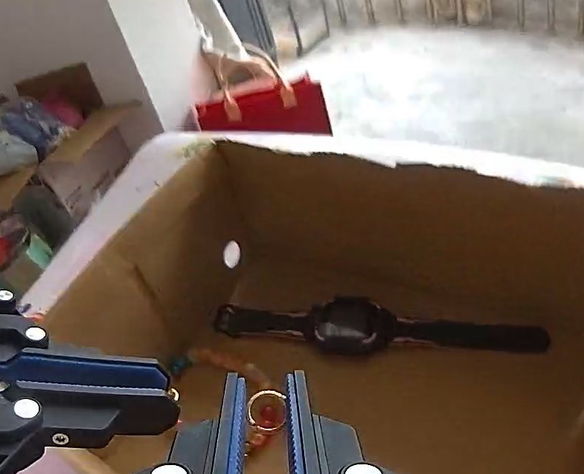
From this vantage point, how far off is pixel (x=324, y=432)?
90 millimetres.
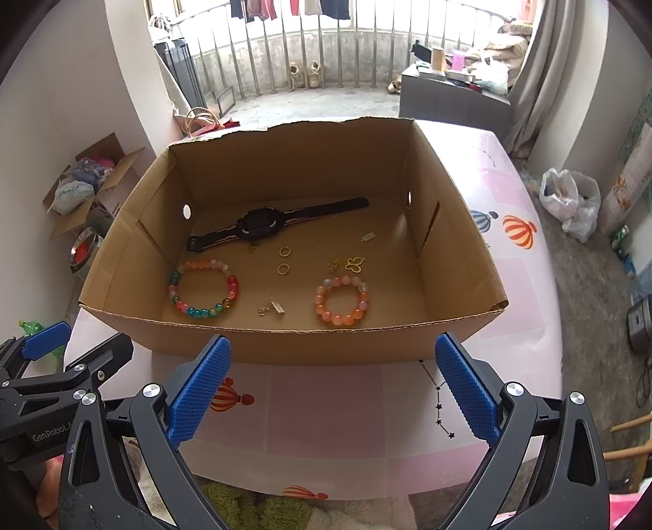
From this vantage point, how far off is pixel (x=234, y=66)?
1849 millimetres.
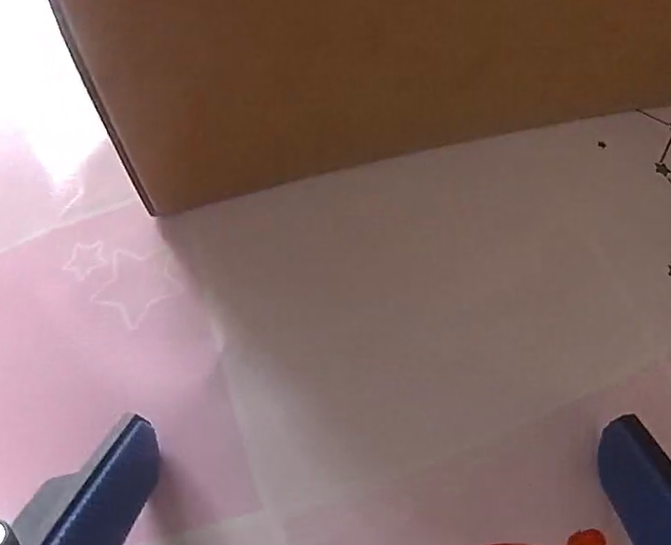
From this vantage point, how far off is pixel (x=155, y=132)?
132 millimetres.
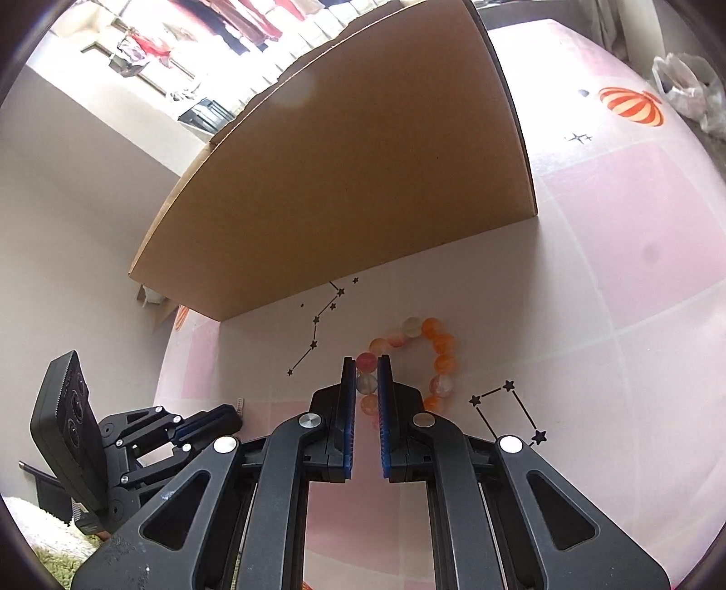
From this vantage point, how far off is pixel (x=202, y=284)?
254 millimetres.
